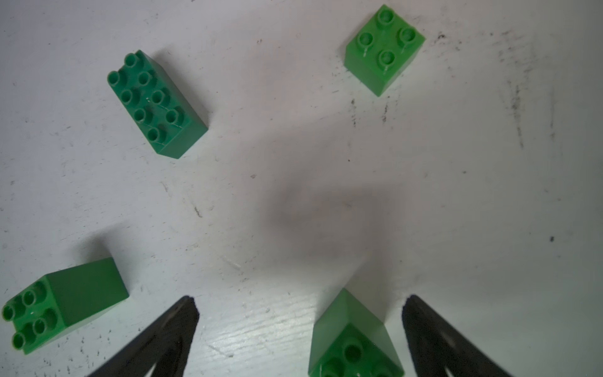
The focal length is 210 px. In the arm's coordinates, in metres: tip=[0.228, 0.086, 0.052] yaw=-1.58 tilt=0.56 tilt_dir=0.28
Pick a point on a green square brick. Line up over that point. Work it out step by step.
Green square brick: at (351, 329)
Going straight down, the gripper lands at: (313, 274)
Offset right in the picture ~ 0.022 m
Offset up in the picture ~ -0.011 m
Picture right, in the arm's axes = (cos(yaw), sin(yaw)) = (cos(-1.58), sin(-1.58)) = (-0.009, -1.000)
Picture up, in the arm's axes = (-sin(yaw), cos(yaw)) = (1.000, -0.009)
Move = offset right * picture right + offset up * picture up = 0.022 * (-0.009, -1.000) + (-0.011) * (1.000, -0.009) = (-0.011, -0.022) m
New position = tip + move = (0.228, 0.086) + (-0.011, -0.022) = (0.217, 0.064) m
Distance to move = sqrt((-0.011)**2 + (-0.022)**2) = 0.025 m
Lined up before the move (within 0.02 m)? 0.025 >= 0.02, so no
